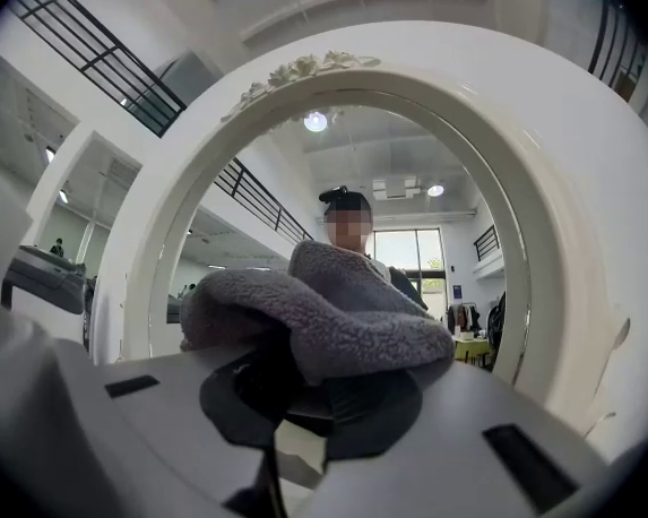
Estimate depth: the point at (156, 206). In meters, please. 0.232 meters.
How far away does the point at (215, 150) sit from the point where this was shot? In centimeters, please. 26.1 centimeters.
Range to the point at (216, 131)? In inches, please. 9.5 inches.
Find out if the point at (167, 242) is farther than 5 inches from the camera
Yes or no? Yes.
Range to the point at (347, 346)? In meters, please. 0.067 meters.
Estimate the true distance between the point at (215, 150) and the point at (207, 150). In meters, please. 0.016 meters.
